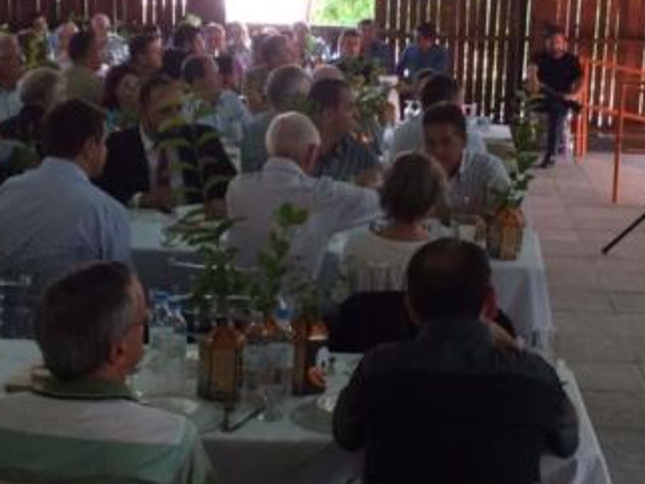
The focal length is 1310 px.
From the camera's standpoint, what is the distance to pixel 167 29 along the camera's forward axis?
1604 centimetres

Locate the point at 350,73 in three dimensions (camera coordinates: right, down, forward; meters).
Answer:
(0.21, -1.25, 9.71)

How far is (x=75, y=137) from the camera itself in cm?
460

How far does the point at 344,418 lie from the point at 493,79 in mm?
13320

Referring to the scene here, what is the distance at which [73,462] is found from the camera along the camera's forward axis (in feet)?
8.41

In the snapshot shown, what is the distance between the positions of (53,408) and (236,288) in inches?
34.0

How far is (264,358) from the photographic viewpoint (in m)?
3.48

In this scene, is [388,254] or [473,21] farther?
[473,21]

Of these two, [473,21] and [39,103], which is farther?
[473,21]

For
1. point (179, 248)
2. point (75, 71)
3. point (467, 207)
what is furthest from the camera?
point (75, 71)

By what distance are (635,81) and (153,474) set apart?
44.2 feet

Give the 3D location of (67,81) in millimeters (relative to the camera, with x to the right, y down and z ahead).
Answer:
(-1595, -1006, 8274)

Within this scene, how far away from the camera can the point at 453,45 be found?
15791mm

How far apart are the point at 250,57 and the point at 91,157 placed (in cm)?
823

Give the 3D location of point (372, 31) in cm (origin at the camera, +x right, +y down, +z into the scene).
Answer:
(52, -218, 1355)

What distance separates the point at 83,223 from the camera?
4.51 metres

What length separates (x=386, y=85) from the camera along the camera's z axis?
10.8m

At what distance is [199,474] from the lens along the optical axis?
2.70 m

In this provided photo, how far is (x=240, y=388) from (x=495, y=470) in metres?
0.92

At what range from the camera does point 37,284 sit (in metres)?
4.55

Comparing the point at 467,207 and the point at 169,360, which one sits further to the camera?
the point at 467,207

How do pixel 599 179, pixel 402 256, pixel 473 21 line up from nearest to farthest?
pixel 402 256 < pixel 599 179 < pixel 473 21

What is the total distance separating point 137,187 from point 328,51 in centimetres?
870
